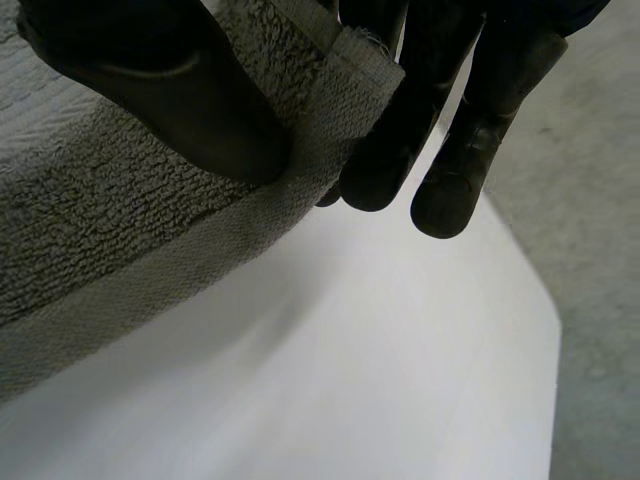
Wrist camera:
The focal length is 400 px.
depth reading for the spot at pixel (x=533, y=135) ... 19.8 inches
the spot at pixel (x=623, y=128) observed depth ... 17.8 inches
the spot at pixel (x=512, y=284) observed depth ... 19.4 inches
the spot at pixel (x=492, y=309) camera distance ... 16.9 inches
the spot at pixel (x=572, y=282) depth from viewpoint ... 21.3 inches
